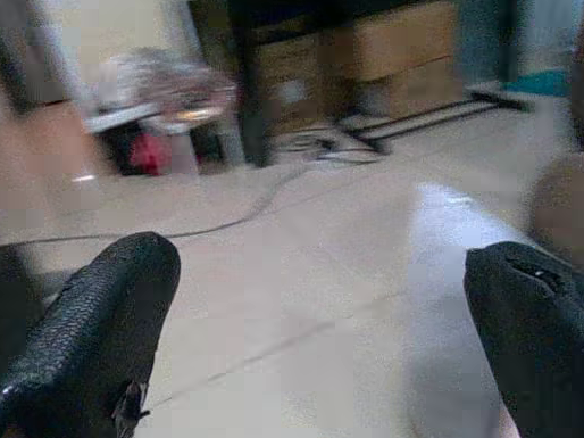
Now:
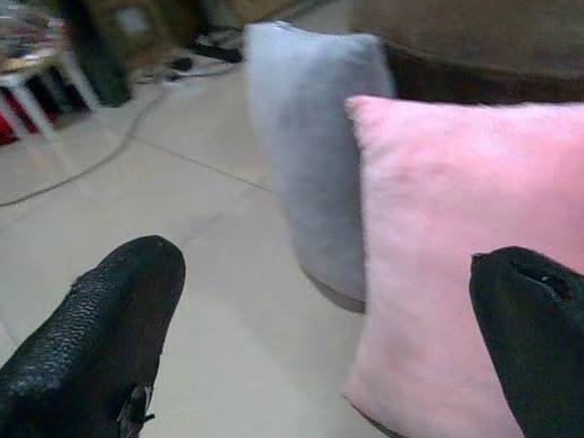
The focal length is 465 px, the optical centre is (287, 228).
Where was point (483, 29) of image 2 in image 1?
out of view
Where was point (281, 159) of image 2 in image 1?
[422, 332]
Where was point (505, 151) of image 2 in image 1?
out of view
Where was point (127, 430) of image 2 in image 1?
on the gripper
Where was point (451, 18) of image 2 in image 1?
out of view
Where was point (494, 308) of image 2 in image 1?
on the gripper
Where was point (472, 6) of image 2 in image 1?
out of view
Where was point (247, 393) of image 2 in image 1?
out of view
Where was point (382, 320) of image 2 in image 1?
out of view
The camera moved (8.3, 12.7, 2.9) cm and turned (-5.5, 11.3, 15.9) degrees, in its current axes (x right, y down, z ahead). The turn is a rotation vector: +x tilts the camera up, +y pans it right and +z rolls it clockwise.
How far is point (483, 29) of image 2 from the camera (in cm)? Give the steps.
In image 1: out of view, so can't triangulate
Depth ≈ 43.5 cm
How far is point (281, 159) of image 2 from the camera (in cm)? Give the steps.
In image 1: (422, 332)
Lens distortion: small
With the camera's turn undone = (422, 332) rotated by (5.5, -11.3, -15.9) degrees = (343, 257)
Shift in y = 257 - 159 = 98 px
Pixels from centre = 257 - 228 = 29 px
Depth = (focal length · move down - pixels from centre · move ahead) / shift = (465 · 12.7 - 29 · 2.9) / 98 = (5905.5 - 84.1) / 98 = 5821.4 / 98 = 59.4 cm
